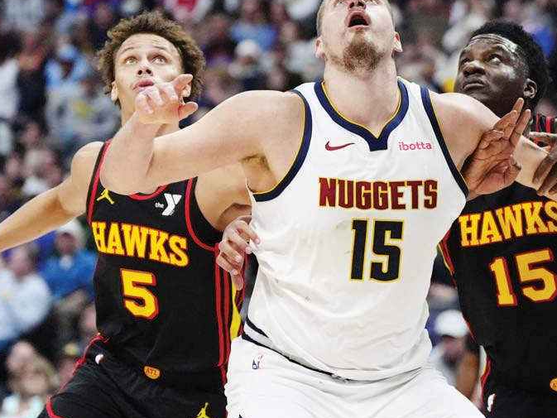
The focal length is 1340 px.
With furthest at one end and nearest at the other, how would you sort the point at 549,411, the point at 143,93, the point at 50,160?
the point at 50,160, the point at 549,411, the point at 143,93

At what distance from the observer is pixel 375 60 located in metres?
5.39

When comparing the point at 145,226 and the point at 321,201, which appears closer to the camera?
the point at 321,201

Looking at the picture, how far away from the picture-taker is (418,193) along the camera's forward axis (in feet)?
17.3

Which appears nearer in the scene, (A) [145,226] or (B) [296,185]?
(B) [296,185]

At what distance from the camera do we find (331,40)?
544 centimetres

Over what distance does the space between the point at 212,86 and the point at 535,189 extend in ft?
36.5

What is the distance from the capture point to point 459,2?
16854mm

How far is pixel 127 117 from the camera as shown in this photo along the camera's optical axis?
22.7 feet

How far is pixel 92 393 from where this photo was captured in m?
6.48

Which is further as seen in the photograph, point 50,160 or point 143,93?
point 50,160

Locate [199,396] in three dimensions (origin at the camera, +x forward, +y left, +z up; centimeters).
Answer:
(650, 38, -90)

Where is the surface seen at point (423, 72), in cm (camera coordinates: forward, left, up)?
(1512, -163, 154)

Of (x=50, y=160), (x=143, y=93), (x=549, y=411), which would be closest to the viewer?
(x=143, y=93)

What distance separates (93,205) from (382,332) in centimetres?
186

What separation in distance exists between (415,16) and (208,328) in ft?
36.5

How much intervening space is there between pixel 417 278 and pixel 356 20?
1066 mm

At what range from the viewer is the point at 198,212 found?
6.35 m

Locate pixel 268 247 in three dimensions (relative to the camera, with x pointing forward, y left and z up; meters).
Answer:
(5.42, 0.04, -0.15)

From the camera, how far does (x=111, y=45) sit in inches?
294

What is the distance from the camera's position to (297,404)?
5.24 metres

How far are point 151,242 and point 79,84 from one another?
12.0 meters

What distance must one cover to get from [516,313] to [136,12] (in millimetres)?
13407
